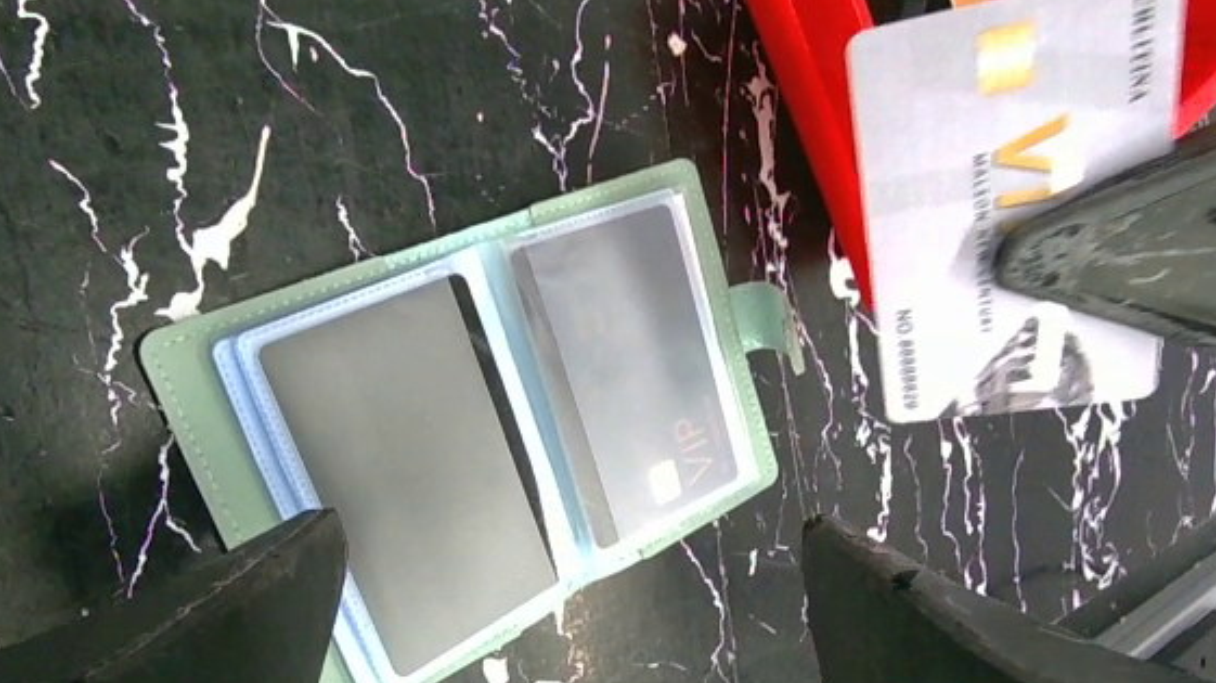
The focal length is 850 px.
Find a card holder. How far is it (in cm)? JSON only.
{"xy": [488, 278], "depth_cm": 21.3}
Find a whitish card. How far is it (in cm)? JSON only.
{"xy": [985, 157], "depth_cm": 16.0}
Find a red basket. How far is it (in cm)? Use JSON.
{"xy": [803, 24], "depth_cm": 23.9}
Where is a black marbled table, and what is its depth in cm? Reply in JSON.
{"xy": [96, 116], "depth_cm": 17.2}
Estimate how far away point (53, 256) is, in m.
0.169
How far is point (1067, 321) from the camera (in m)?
0.172
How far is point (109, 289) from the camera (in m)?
0.175
